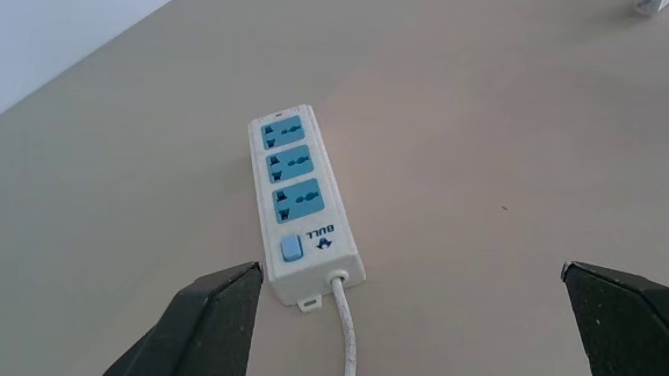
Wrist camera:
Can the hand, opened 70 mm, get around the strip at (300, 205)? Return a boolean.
True
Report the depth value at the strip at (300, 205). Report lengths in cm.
Approx. 27.9 cm
